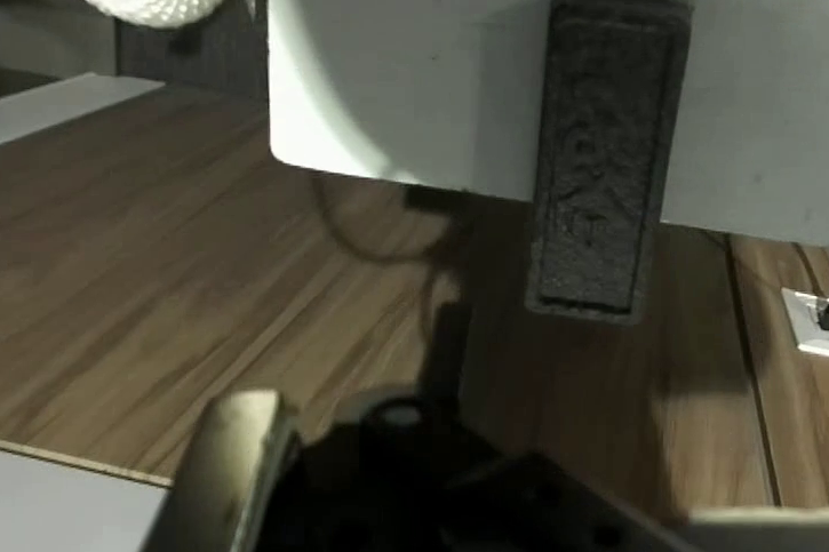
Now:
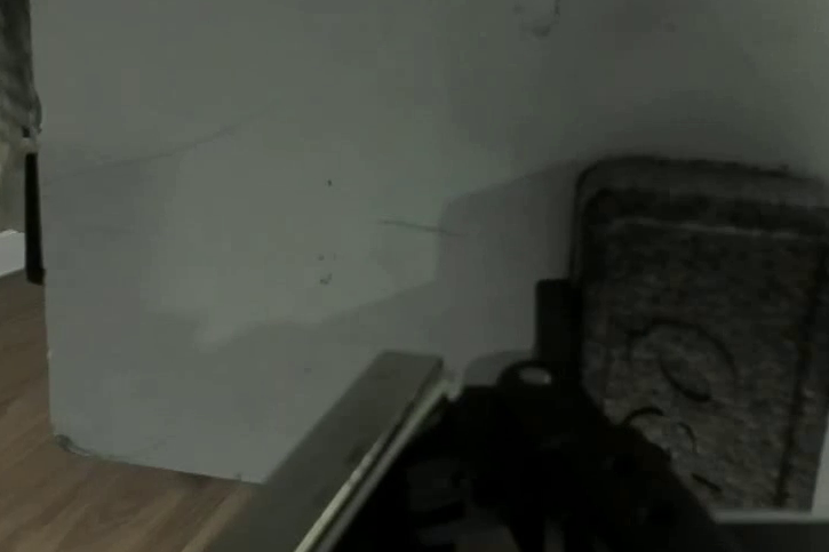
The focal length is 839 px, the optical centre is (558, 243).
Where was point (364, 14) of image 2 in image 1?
out of view
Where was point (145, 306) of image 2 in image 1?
[329, 74]
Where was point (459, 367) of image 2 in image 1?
[510, 110]
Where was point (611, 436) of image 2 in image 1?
on the gripper
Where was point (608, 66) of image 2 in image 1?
out of view
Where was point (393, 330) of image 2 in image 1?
[473, 88]
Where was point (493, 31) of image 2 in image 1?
out of view
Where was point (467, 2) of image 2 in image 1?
out of view
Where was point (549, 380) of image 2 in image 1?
on the gripper
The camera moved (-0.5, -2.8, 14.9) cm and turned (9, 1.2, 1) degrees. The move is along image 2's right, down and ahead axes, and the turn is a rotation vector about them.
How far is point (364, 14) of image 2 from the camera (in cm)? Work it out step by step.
In image 1: out of view, so can't triangulate
Estimated depth ≈ 17.6 cm
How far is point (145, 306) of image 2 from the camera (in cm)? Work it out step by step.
In image 1: (329, 74)
Lens distortion: small
Without the rotation = (329, 74) rotated by (-9, -1.2, -1) degrees = (313, 212)
Shift in x = 313 - 145 = 168 px
Pixels from centre = 313 - 558 = -245 px
Depth = (focal length * move right - pixels from centre * move ahead) / shift = (839 * (-0.5) - (-245) * 14.9) / 168 = (-419.5 - (-3650.5)) / 168 = 3231 / 168 = 19.2 cm
